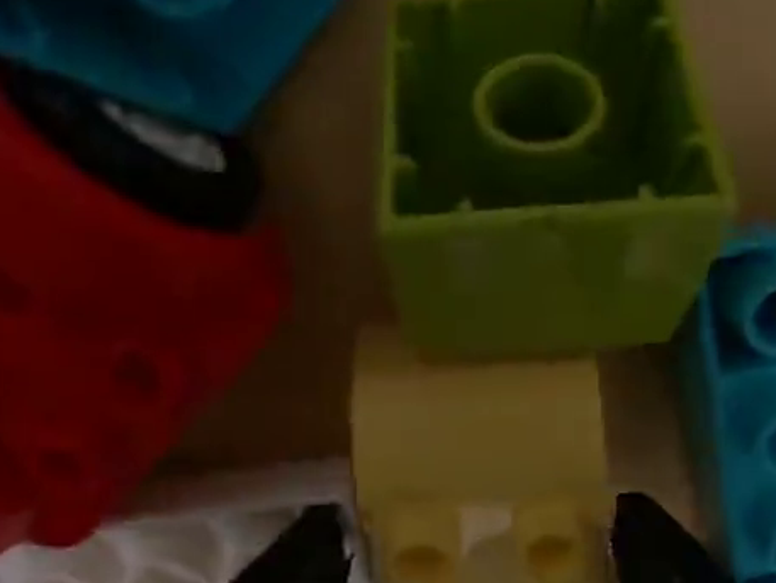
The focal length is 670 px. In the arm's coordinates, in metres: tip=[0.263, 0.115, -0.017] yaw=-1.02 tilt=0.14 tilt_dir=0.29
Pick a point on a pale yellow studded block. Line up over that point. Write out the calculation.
Pale yellow studded block: at (489, 560)
Where the gripper would land: (483, 534)
Gap right in the image ~ 0.001 m
Gap up in the image ~ 0.001 m
Image right, in the arm's axes = (cos(yaw), sin(yaw)) = (cos(-1.02), sin(-1.02)) = (0.523, -0.852)
Image up, in the arm's axes = (-sin(yaw), cos(yaw)) = (0.852, 0.523)
Move = gap right * image right + gap up * image up = 0.001 * (0.523, -0.852) + 0.001 * (0.852, 0.523) = (0.001, 0.000) m
New position = tip + move = (0.263, 0.115) + (0.001, 0.000) = (0.264, 0.115) m
Distance to move = sqrt(0.001**2 + 0.000**2) = 0.001 m
Already lined up (within 0.02 m)? 0.001 < 0.02, so yes
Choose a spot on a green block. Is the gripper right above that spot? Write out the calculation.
Green block: at (551, 260)
Where the gripper would land: (483, 534)
Gap right in the image ~ 0.006 m
Gap up in the image ~ 0.044 m
Image right, in the arm's axes = (cos(yaw), sin(yaw)) = (cos(-1.02), sin(-1.02)) = (0.523, -0.852)
Image up, in the arm's axes = (-sin(yaw), cos(yaw)) = (0.852, 0.523)
Move = gap right * image right + gap up * image up = 0.006 * (0.523, -0.852) + 0.044 * (0.852, 0.523) = (0.041, 0.018) m
New position = tip + move = (0.263, 0.115) + (0.041, 0.018) = (0.304, 0.133) m
Distance to move = sqrt(0.041**2 + 0.018**2) = 0.045 m
Lined up (within 0.02 m)? 0.045 >= 0.02, so no
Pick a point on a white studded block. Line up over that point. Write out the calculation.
White studded block: at (143, 577)
Where the gripper would land: (483, 534)
Gap right in the image ~ -0.050 m
Gap up in the image ~ -0.007 m
Image right, in the arm's axes = (cos(yaw), sin(yaw)) = (cos(-1.02), sin(-1.02)) = (0.523, -0.852)
Image up, in the arm's axes = (-sin(yaw), cos(yaw)) = (0.852, 0.523)
Move = gap right * image right + gap up * image up = -0.050 * (0.523, -0.852) + (-0.007) * (0.852, 0.523) = (-0.032, 0.039) m
New position = tip + move = (0.263, 0.115) + (-0.032, 0.039) = (0.231, 0.154) m
Distance to move = sqrt((-0.032)**2 + 0.039**2) = 0.050 m
Already lined up (within 0.02 m)? 0.050 >= 0.02, so no
